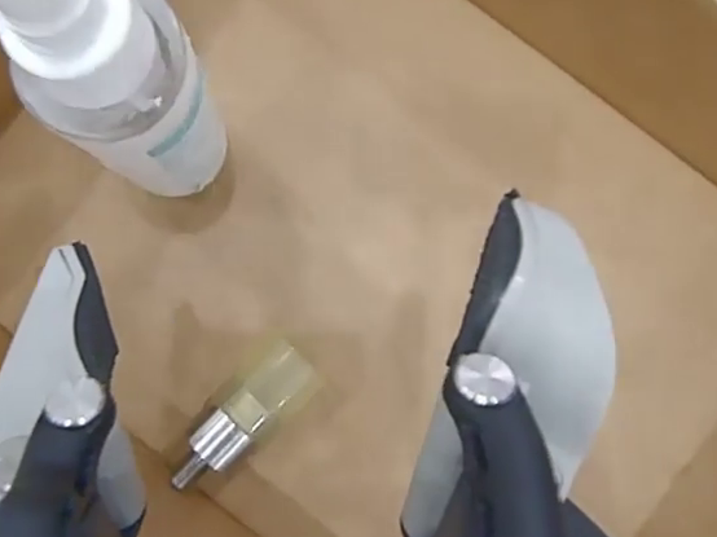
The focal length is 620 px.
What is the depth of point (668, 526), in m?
0.21
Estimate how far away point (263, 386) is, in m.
0.21
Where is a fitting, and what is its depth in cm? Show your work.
Location: (253, 413)
Opposite edges: (177, 488), (302, 357)
Size in pixels = √((302 - 177)² + (488 - 357)²) = 181 px
Physical size ≈ 6.0 cm
Depth = focal length × physical size / size in pixels = 620 × 6.0 / 181 = 20.6 cm
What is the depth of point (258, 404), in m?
0.21
